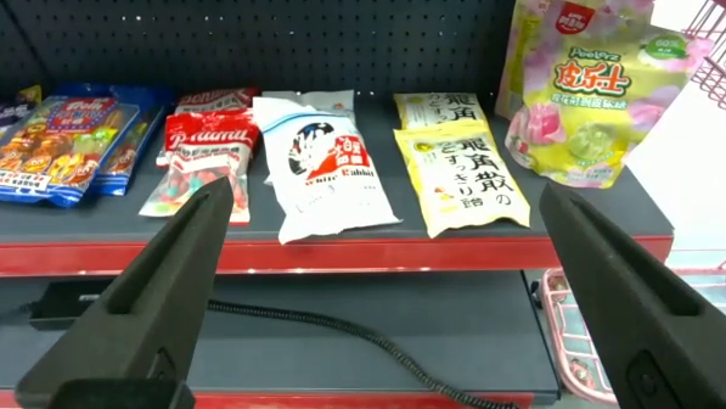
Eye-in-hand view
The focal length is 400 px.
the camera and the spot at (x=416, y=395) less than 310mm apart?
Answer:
no
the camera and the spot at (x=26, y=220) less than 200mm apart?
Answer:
no
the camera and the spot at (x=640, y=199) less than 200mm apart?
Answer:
no
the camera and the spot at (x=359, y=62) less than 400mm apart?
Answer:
no
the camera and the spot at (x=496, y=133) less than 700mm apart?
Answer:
yes
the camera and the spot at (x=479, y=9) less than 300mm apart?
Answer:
no
